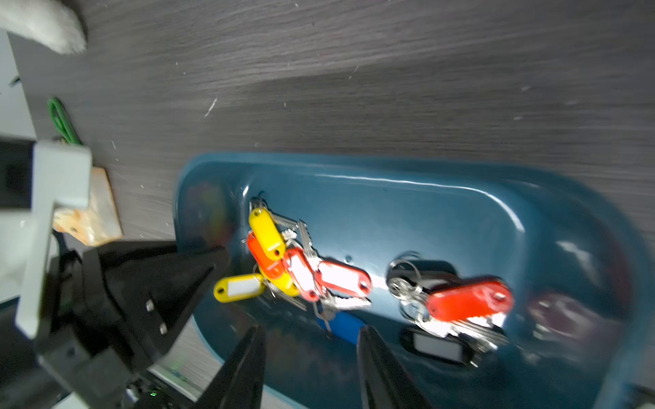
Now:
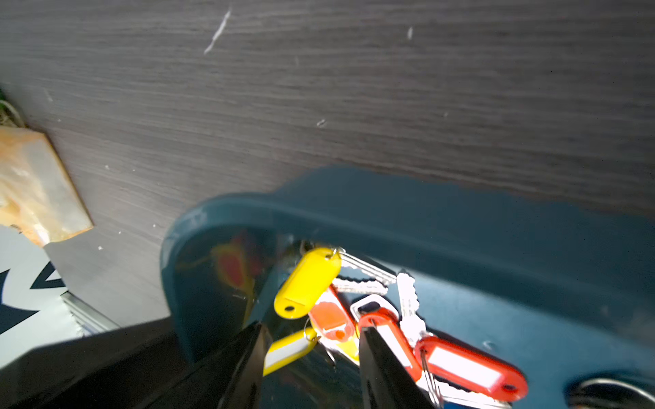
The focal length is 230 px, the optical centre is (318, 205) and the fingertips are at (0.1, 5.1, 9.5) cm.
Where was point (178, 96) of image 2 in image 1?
[190, 138]
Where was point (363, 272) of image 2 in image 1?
[283, 225]
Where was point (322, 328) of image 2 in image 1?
[265, 269]
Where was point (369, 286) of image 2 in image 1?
[287, 233]
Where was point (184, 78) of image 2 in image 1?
[193, 129]
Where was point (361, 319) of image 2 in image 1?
[284, 255]
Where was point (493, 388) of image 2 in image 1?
[357, 290]
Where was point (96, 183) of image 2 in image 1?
[131, 199]
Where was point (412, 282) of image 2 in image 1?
[305, 226]
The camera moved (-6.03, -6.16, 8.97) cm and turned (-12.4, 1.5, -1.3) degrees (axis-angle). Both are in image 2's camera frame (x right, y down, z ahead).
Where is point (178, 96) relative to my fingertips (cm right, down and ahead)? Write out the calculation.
In image 1: (190, 138)
Lens distortion: small, but non-square pixels can throw off triangulation
Depth by eye ≈ 12.7 cm
Right of the camera ≈ -7.7 cm
Down from the camera ≈ -5.6 cm
From the fingertips = (right, down, depth) - fingertips = (-7.7, -5.6, 12.7) - (0.1, 5.1, 9.5) = (-7.8, -10.7, 3.2) cm
If I closed now, would that point be between the fingertips? no
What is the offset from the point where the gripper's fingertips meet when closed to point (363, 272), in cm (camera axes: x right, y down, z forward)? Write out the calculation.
In image 1: (283, 225)
Lens distortion: small
With the camera's turn undone = (283, 225) rotated by (12.4, -1.5, 1.3) degrees = (277, 174)
Shift in y = 174 - 272 = -98 px
Pixels from centre = 174 - 205 = -31 px
Depth = (focal length × move down - pixels from centre × move ahead) / shift = (230 × (-6.16) - (-31) × 8.97) / (-98) = (-1416.8 - (-278.07)) / (-98) = -1138.73 / (-98) = 11.6 cm
Right of the camera ≈ 2.3 cm
Down from the camera ≈ 3.2 cm
From the fingertips = (right, down, depth) - fingertips = (2.3, 3.2, 11.6) - (0.1, 5.1, 9.5) = (2.2, -1.9, 2.1) cm
If I closed now, would that point be between the fingertips? no
